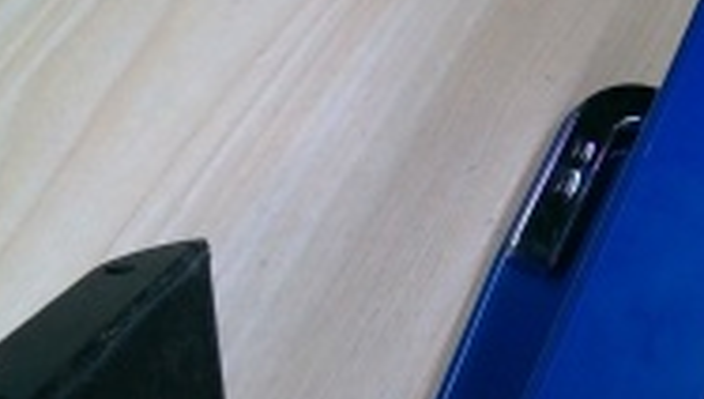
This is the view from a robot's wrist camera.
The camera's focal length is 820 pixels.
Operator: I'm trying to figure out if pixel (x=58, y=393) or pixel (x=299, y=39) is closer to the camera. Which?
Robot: pixel (x=58, y=393)
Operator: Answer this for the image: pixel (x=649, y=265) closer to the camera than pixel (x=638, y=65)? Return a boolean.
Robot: true
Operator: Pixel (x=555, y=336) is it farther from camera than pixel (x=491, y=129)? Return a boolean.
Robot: false
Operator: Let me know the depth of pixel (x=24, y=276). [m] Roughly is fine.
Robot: 0.18
